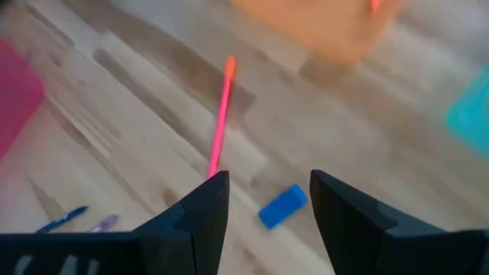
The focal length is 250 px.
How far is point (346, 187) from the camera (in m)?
0.086
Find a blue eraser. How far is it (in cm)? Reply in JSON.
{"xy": [291, 199], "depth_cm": 24.6}
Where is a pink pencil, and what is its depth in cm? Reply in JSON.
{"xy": [231, 59], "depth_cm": 27.6}
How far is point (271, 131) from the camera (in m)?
0.259
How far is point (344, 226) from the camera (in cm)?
7.5
